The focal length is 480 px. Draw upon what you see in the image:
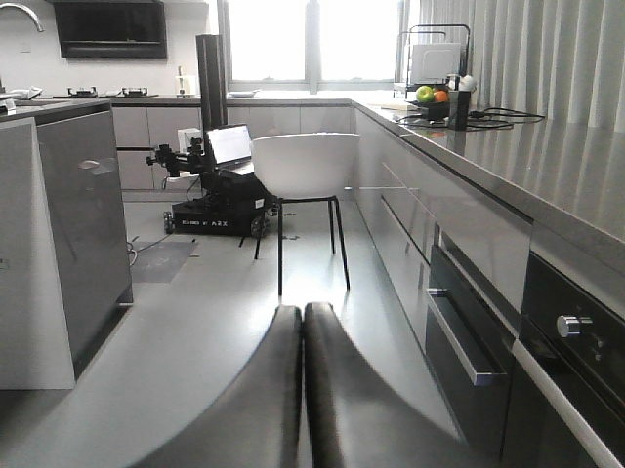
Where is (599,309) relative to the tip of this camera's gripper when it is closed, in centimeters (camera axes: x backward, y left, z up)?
(-53.2, -40.0, -9.9)

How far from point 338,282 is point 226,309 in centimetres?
61.6

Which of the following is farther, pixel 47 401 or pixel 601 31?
pixel 47 401

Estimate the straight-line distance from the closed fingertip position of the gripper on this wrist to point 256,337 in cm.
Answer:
187.9

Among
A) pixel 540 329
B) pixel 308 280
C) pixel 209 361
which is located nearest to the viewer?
pixel 540 329

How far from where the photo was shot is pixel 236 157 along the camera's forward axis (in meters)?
3.181

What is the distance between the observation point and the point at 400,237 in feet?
6.533

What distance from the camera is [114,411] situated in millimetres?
1491

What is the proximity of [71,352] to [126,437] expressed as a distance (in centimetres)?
40.1

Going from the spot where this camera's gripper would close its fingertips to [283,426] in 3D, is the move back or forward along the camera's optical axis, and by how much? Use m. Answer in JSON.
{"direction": "back", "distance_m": 0.053}

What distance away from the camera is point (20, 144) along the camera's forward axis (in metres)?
1.392

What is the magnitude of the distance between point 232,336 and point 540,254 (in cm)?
138.0

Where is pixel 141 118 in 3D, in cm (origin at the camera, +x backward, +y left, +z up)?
(-393.5, 129.8, 77.4)

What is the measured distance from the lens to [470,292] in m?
1.165

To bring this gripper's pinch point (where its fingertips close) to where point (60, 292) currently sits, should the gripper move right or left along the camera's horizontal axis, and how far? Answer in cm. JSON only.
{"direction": "left", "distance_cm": 76.8}

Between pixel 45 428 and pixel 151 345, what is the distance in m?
0.490

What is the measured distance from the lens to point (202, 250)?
290.1 centimetres

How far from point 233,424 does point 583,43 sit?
68.04 inches

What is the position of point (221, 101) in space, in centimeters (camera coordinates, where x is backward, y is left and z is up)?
(-329.9, 54.5, 76.4)

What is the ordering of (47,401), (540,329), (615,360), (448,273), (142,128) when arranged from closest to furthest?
(615,360) < (540,329) < (448,273) < (47,401) < (142,128)

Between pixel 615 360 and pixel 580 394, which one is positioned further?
pixel 580 394

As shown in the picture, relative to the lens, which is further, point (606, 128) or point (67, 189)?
point (67, 189)

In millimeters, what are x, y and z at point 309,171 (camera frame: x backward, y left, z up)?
(-2273, -38, 200)

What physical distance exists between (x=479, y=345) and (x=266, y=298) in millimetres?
1300

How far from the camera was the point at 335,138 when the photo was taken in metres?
2.201

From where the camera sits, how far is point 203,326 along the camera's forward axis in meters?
2.018

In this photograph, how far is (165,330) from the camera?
1989 mm
